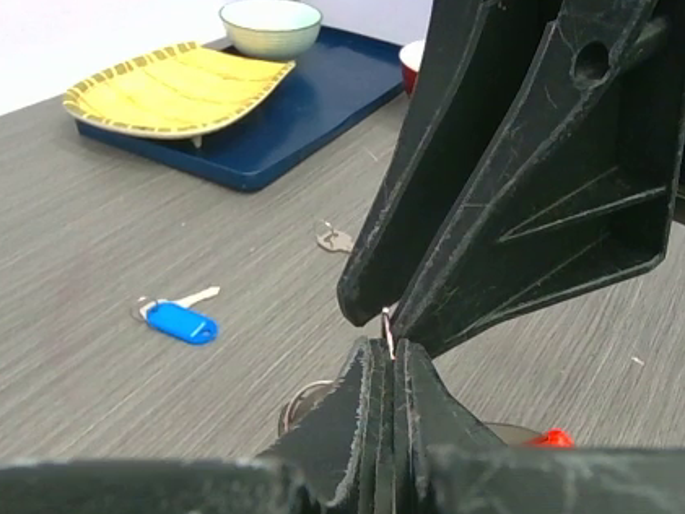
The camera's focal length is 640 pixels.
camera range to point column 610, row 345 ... 40.6cm
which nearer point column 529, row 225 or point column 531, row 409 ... point column 529, row 225
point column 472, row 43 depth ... 15.5cm
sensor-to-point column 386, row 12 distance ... 84.1cm
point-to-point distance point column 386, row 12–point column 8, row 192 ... 52.0cm
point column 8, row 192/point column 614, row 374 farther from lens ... point column 8, row 192
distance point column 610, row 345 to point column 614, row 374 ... 2.7cm
